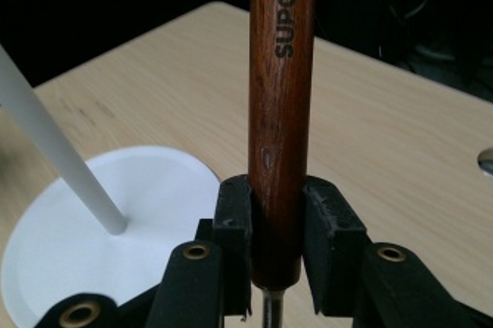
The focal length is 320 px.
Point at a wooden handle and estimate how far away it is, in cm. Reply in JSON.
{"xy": [281, 18], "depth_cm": 7.9}
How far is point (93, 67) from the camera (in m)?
0.514
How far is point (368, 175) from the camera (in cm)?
31.9
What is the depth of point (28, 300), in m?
0.264
